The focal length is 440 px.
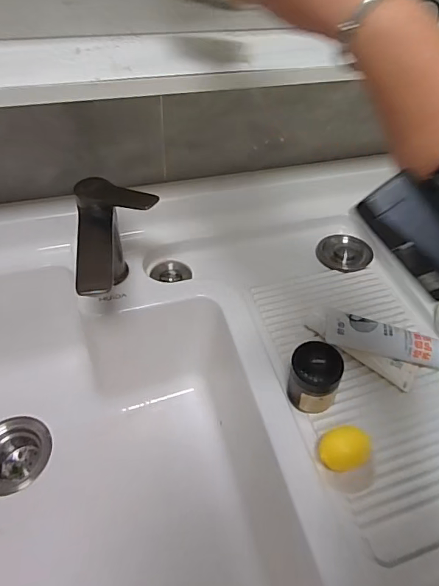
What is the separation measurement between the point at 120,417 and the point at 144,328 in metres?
0.171

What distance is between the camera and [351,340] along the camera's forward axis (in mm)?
566

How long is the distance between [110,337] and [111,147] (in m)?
0.274

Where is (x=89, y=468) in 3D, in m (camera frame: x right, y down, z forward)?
(-0.192, 0.257, 0.704)

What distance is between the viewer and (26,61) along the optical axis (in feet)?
1.395

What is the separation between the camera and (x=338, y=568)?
0.434 meters

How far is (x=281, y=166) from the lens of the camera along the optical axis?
747mm

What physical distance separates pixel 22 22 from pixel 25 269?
0.335m

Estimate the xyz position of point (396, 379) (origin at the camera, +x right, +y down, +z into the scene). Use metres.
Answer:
(0.221, 0.104, 0.552)

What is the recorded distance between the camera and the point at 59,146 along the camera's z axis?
24.21 inches

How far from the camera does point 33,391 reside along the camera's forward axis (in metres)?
0.706

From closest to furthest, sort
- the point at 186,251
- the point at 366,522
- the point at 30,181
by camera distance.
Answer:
the point at 366,522 < the point at 30,181 < the point at 186,251

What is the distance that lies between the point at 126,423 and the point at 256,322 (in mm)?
276

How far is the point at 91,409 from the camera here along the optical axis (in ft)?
2.373

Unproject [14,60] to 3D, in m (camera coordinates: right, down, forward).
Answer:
(-0.200, -0.229, 0.426)

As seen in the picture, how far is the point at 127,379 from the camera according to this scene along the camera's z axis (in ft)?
2.352

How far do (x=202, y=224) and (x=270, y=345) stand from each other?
28.6 cm

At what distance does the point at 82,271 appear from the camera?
0.467 meters

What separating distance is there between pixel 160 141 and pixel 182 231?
0.177 metres

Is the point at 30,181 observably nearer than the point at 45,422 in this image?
Yes

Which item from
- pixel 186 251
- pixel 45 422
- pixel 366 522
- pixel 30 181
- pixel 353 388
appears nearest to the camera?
pixel 366 522

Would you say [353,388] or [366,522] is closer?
[366,522]

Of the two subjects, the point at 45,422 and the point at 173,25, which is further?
the point at 45,422
